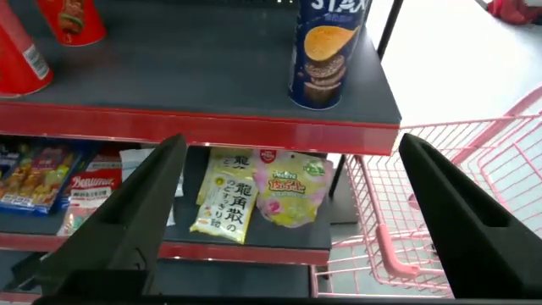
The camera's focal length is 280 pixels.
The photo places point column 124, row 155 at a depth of 28.8 in.
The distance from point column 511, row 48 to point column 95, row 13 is 122.0 in.
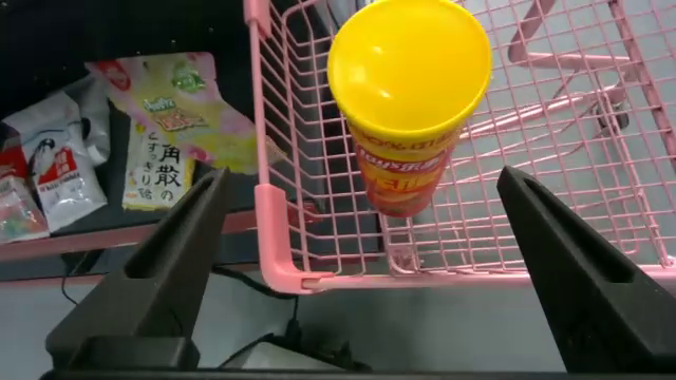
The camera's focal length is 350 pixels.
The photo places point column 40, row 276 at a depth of 46.0 in.
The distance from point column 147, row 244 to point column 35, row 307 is 63.8 in.
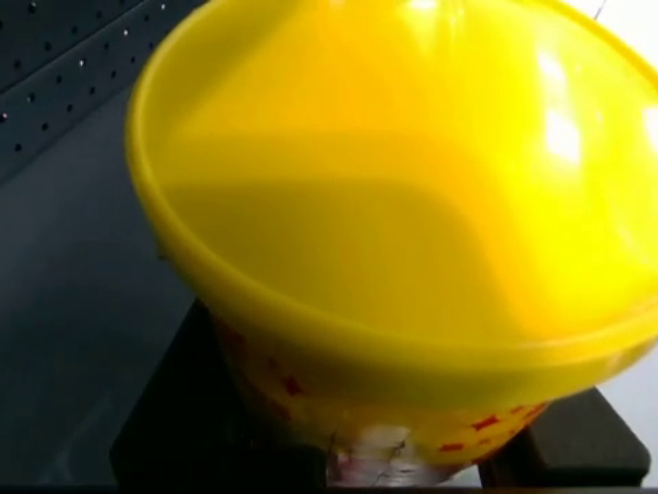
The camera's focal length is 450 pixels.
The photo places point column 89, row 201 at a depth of 11.9 in.
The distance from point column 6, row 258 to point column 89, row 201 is 2.4 in.
